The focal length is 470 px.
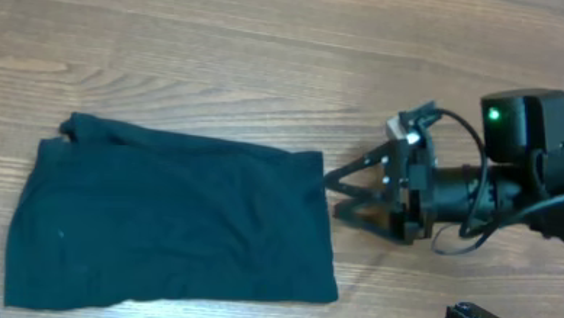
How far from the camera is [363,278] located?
556 millimetres

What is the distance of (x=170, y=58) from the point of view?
57.0cm

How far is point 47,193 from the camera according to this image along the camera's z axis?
43.8 cm

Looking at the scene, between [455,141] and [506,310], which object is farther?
[455,141]

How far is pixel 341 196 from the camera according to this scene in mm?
585

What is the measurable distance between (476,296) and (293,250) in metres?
0.240

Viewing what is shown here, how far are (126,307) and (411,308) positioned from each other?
320 mm

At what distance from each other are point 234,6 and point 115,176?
0.966 feet

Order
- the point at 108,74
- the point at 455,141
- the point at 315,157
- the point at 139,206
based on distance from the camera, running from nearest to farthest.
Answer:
the point at 139,206, the point at 108,74, the point at 315,157, the point at 455,141

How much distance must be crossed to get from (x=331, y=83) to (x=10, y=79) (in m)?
0.396

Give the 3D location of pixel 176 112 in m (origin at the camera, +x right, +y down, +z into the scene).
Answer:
(-0.126, -0.055, 0.547)

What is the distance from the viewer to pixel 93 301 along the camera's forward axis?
43.6 cm

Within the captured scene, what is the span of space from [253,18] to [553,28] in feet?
1.764

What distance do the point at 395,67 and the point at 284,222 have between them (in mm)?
299

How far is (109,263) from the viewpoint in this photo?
45.1 cm

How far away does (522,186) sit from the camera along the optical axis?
1.531ft

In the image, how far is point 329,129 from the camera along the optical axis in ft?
2.016

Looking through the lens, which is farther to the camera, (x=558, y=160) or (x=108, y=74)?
(x=108, y=74)

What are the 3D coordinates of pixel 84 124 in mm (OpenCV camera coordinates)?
(-209, -37, 477)

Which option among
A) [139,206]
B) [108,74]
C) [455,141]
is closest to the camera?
[139,206]

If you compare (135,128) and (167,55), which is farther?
(167,55)

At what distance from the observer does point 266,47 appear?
628 millimetres

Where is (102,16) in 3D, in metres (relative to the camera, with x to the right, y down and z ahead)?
(-0.223, -0.176, 0.557)
